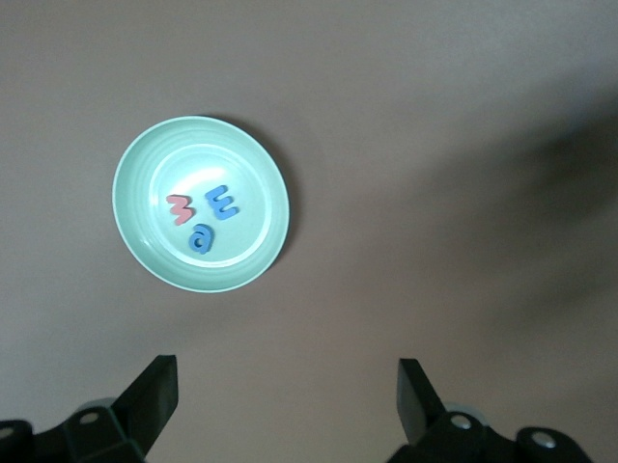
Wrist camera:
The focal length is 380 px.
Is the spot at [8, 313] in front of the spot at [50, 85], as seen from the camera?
no
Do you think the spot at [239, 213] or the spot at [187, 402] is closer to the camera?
the spot at [239, 213]
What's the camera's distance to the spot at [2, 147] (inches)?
around 17 inches
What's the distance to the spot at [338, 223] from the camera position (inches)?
around 17 inches
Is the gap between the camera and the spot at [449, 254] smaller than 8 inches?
no
